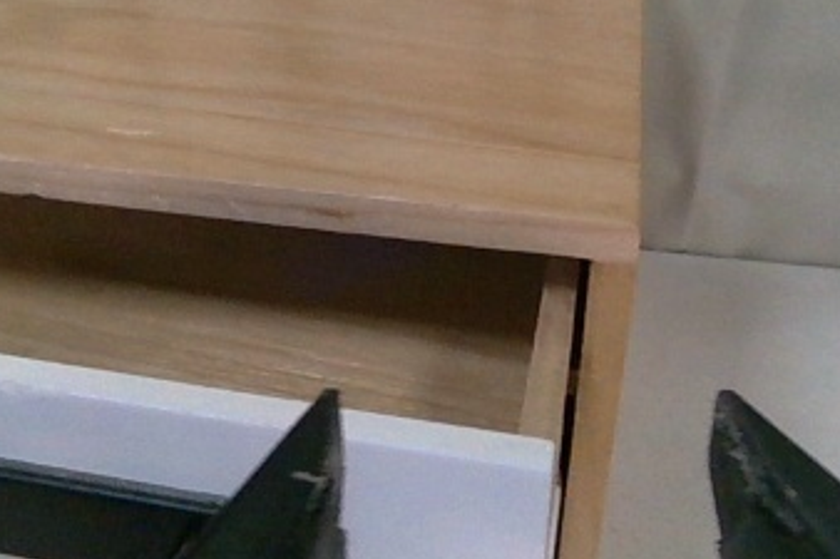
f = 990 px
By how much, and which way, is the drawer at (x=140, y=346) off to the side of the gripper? 0.104 m left
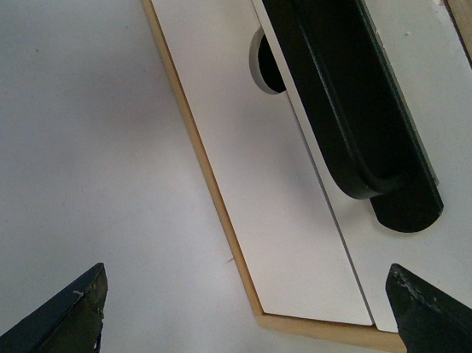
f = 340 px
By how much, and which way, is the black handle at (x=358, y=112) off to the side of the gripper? 0.053 m right
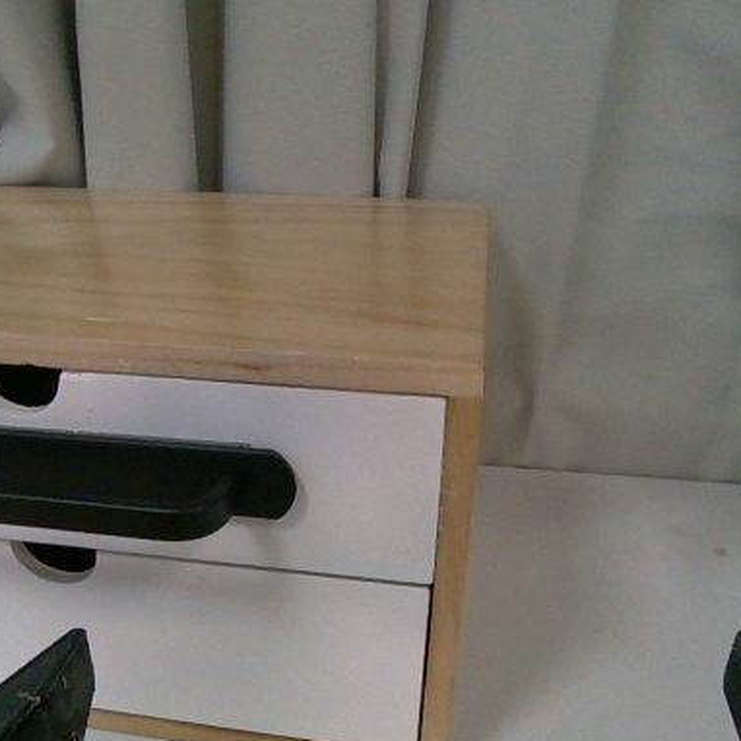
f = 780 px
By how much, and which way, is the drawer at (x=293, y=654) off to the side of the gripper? 0.024 m left
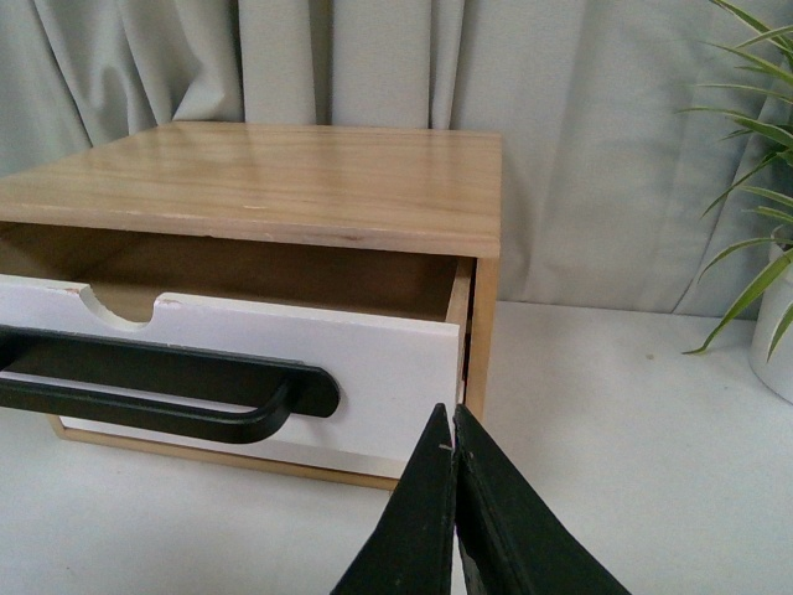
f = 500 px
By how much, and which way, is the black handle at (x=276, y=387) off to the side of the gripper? 0.062 m left
